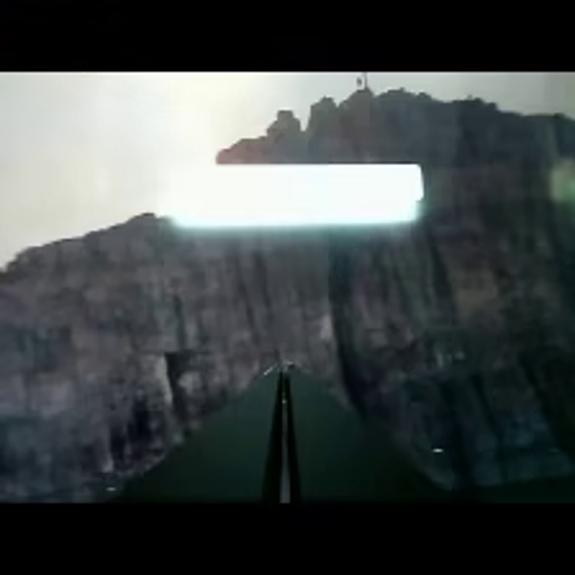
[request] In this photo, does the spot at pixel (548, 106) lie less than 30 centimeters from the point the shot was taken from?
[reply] No
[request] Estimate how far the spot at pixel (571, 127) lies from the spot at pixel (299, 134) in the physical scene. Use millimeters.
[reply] 260 millimeters
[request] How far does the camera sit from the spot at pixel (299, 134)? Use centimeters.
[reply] 52.8 centimeters
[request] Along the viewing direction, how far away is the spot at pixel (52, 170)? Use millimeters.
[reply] 475 millimeters
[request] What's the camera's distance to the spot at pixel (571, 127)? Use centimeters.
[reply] 57.4 centimeters
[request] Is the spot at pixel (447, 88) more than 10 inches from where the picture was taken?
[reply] Yes
